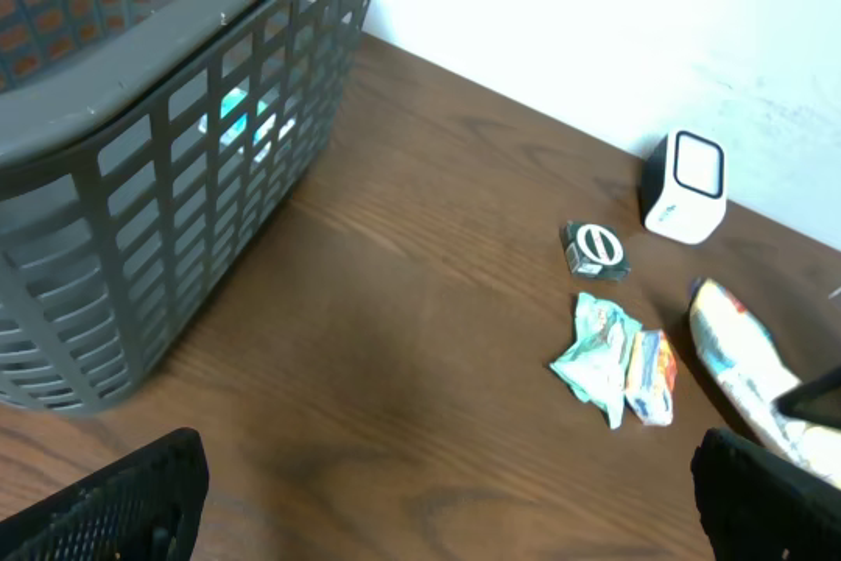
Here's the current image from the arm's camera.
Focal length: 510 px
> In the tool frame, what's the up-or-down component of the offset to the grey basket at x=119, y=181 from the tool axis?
up: 2.5 cm
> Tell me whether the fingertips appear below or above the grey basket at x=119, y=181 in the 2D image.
below
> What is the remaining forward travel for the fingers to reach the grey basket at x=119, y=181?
10.6 cm
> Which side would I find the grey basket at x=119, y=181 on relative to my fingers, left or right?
left
